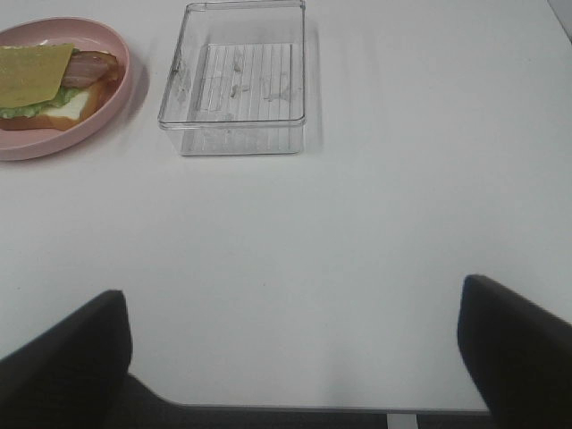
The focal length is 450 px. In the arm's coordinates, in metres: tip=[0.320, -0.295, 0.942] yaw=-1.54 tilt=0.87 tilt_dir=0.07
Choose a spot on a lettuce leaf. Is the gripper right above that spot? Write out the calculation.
Lettuce leaf: pixel (64, 94)
Spot straight below the gripper: (295, 394)
Offset right in the image ≈ -0.226 m
Offset up in the image ≈ 0.279 m
Image right, in the arm's axes = (cos(yaw), sin(yaw)) = (cos(-1.54), sin(-1.54)) = (0.031, -1.000)
Image up, in the arm's axes = (-sin(yaw), cos(yaw)) = (1.000, 0.031)
Move = offset right × image right + offset up × image up = -0.226 × (0.031, -1.000) + 0.279 × (1.000, 0.031) = (0.272, 0.235) m
Goal = tip + move = (0.320, -0.295) + (0.272, 0.235) = (0.592, -0.060) m
Distance to move = √(0.272² + 0.235²) = 0.359 m
Lined up (within 0.02 m)? 0.359 ≥ 0.02, so no
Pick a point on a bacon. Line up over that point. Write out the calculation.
Bacon: pixel (88, 66)
Spot straight below the gripper: (295, 394)
Offset right in the image ≈ -0.208 m
Offset up in the image ≈ 0.314 m
Image right, in the arm's axes = (cos(yaw), sin(yaw)) = (cos(-1.54), sin(-1.54)) = (0.031, -1.000)
Image up, in the arm's axes = (-sin(yaw), cos(yaw)) = (1.000, 0.031)
Move = offset right × image right + offset up × image up = -0.208 × (0.031, -1.000) + 0.314 × (1.000, 0.031) = (0.308, 0.218) m
Goal = tip + move = (0.320, -0.295) + (0.308, 0.218) = (0.628, -0.077) m
Distance to move = √(0.308² + 0.218²) = 0.377 m
Lined up before moving (within 0.02 m)? 0.377 ≥ 0.02, so no
